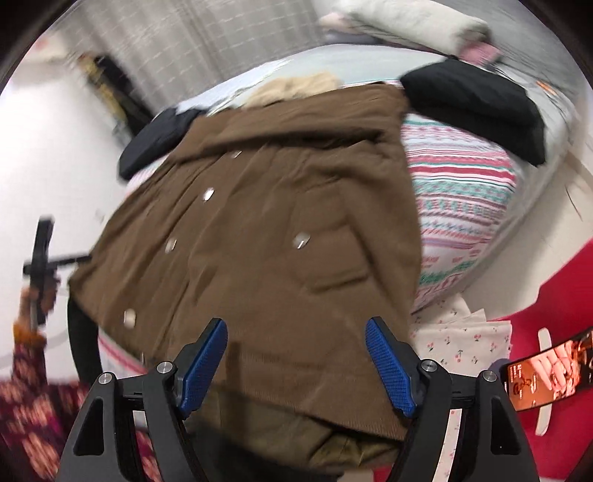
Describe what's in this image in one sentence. A brown jacket with metal snaps is held up in front of a gripper with blue pads, with a bed and folded dark clothes behind it.
Does pixel (416, 198) appear deeper in the image than pixel (299, 312)? True or false? true
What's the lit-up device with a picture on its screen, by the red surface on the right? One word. Phone
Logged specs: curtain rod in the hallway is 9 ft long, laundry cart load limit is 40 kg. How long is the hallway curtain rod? The hallway curtain rod is 9 ft long.
Pixel (104, 196) is further than pixel (304, 342) by how much? Subtracting the depth of pixel (304, 342) from that of pixel (104, 196) gives 102.2 centimetres.
What's the depth to the coat at (259, 222)? Relative to the camera, the coat at (259, 222) sits at a depth of 26.7 centimetres.
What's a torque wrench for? It tightens a bolt or nut to a set torque.
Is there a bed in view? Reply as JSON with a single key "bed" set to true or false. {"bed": true}
